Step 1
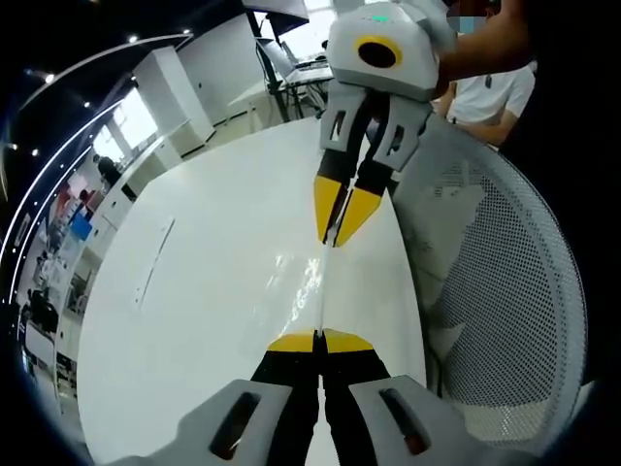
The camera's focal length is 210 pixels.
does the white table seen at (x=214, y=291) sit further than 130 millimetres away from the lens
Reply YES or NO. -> YES.
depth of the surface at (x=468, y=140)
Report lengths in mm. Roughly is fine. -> From the lens, the surface at (x=468, y=140) is about 183 millimetres away.
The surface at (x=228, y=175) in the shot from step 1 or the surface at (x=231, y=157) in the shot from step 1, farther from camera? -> Of the two, the surface at (x=228, y=175) in the shot from step 1 and the surface at (x=231, y=157) in the shot from step 1, the farther is the surface at (x=231, y=157) in the shot from step 1.
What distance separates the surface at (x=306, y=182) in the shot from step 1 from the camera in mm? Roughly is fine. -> Seen from the camera, the surface at (x=306, y=182) in the shot from step 1 lies at a depth of 439 millimetres.
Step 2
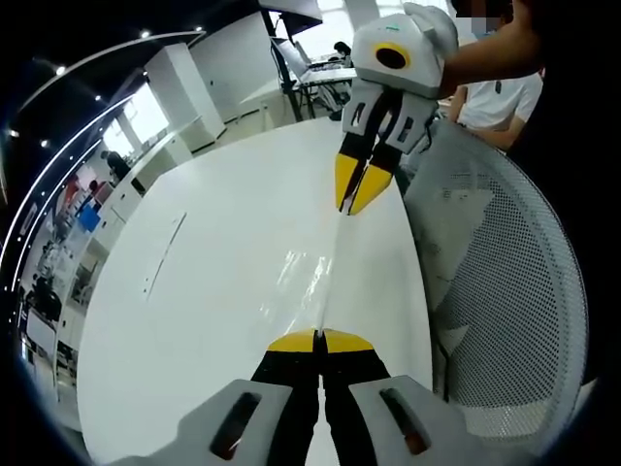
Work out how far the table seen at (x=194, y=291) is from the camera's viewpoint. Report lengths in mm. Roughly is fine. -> The estimated depth of the table seen at (x=194, y=291) from the camera is 342 millimetres.
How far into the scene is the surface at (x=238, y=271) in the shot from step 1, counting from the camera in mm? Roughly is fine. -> The estimated depth of the surface at (x=238, y=271) in the shot from step 1 from the camera is 335 millimetres.
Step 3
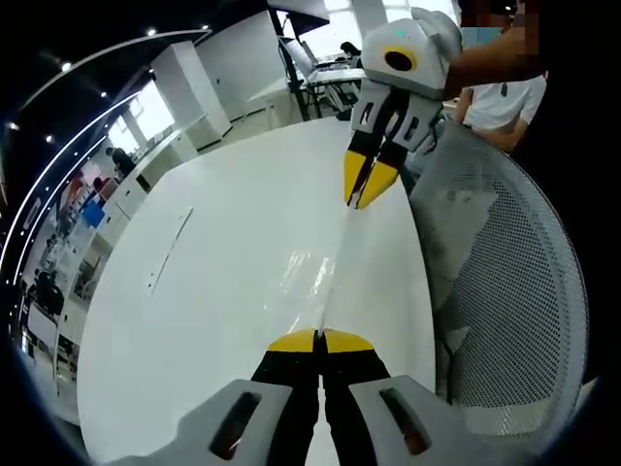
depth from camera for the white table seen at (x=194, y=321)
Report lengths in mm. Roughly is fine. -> The range from the camera to the white table seen at (x=194, y=321) is 304 millimetres.
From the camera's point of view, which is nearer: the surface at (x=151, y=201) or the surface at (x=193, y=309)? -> Comparing how far the surface at (x=151, y=201) and the surface at (x=193, y=309) are from the camera, the nearer is the surface at (x=193, y=309).
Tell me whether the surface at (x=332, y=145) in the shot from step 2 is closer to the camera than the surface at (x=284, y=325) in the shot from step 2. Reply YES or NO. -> NO.
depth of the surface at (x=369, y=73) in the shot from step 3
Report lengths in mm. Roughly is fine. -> From where the picture was taken, the surface at (x=369, y=73) in the shot from step 3 is about 143 millimetres away.
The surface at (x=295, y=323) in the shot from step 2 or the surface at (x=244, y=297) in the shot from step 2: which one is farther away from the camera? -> Comparing the surface at (x=295, y=323) in the shot from step 2 with the surface at (x=244, y=297) in the shot from step 2, the object at greater depth is the surface at (x=244, y=297) in the shot from step 2.
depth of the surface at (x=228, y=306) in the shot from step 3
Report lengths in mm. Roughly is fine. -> The range from the camera to the surface at (x=228, y=306) in the shot from step 3 is 308 millimetres.
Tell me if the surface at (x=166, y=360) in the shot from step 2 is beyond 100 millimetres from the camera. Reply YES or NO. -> YES.
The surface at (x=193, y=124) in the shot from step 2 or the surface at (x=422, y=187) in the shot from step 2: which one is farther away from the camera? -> Of the surface at (x=193, y=124) in the shot from step 2 and the surface at (x=422, y=187) in the shot from step 2, the more distant from the viewpoint is the surface at (x=193, y=124) in the shot from step 2.
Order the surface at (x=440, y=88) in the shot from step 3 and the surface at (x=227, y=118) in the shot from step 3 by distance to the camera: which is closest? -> In the depth comparison of the surface at (x=440, y=88) in the shot from step 3 and the surface at (x=227, y=118) in the shot from step 3, the closer one is the surface at (x=440, y=88) in the shot from step 3.
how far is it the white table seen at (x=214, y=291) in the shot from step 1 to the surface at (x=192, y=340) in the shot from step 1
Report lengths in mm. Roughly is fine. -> Measured point to point, the white table seen at (x=214, y=291) in the shot from step 1 and the surface at (x=192, y=340) in the shot from step 1 are 100 millimetres apart.
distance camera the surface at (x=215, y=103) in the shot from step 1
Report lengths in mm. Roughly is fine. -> The depth of the surface at (x=215, y=103) in the shot from step 1 is 3543 millimetres.
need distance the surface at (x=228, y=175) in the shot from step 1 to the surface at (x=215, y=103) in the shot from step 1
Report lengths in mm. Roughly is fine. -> Measured in 3D, the distance from the surface at (x=228, y=175) in the shot from step 1 to the surface at (x=215, y=103) in the shot from step 1 is 4506 millimetres.
